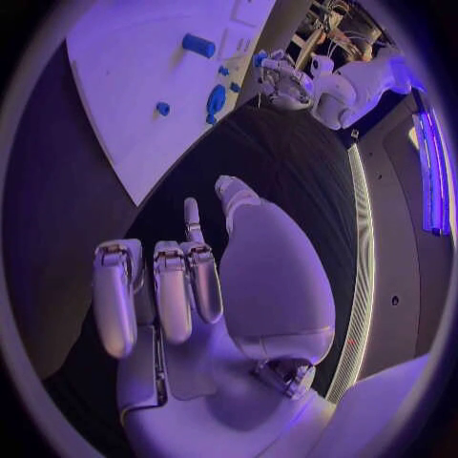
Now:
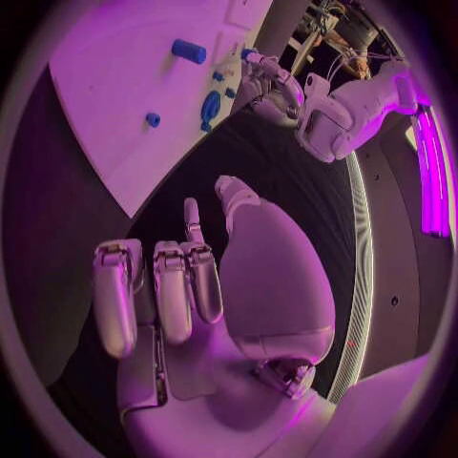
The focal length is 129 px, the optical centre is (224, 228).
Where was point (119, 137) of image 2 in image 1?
[131, 123]
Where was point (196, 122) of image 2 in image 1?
[202, 114]
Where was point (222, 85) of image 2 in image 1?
[227, 79]
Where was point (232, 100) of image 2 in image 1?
[236, 95]
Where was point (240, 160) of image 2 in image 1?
[244, 155]
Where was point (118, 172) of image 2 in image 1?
[128, 158]
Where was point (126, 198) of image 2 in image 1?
[134, 186]
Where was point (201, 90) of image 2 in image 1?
[208, 83]
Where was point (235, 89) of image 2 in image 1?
[239, 83]
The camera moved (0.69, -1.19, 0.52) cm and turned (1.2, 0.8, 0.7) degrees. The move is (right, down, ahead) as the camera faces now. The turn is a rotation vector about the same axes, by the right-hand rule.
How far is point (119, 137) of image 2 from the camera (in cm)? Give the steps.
Same point in image 1: (131, 123)
Lens distortion: too large to triangulate
Depth ≈ 10.2 cm
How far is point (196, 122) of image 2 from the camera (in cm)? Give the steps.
Same point in image 1: (202, 114)
Lens distortion: too large to triangulate
Depth ≈ 24.0 cm
